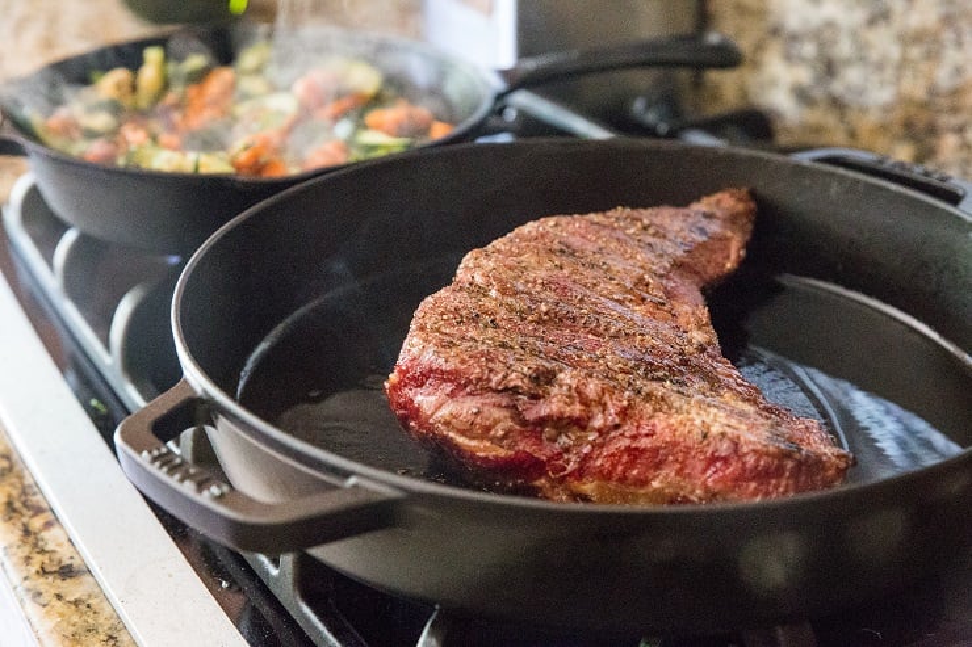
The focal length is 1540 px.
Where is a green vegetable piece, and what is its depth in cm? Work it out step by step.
Pixel: (150, 78)
Edge pixels: (145, 109), (156, 45)
Size in the image = √((156 − 145)² + (109 − 45)²) = 65 px
Actual size ≈ 3.7 cm
Distance = focal length × actual size / size in the image = 1540 × 3.7 / 65 = 87.7 cm
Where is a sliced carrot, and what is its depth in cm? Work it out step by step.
Pixel: (399, 120)
Edge pixels: (364, 120), (434, 120)
Size in the image = 434 − 364 = 70 px
Actual size ≈ 3.7 cm
Distance = focal length × actual size / size in the image = 1540 × 3.7 / 70 = 81.4 cm
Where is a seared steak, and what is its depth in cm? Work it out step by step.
Pixel: (602, 366)
Edge pixels: (413, 323), (850, 457)
Size in the image = √((850 − 413)² + (457 − 323)²) = 457 px
Actual size ≈ 17.3 cm
Distance = focal length × actual size / size in the image = 1540 × 17.3 / 457 = 58.3 cm
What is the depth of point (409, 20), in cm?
103.3
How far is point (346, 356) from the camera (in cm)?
67.2
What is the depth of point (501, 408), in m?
0.57
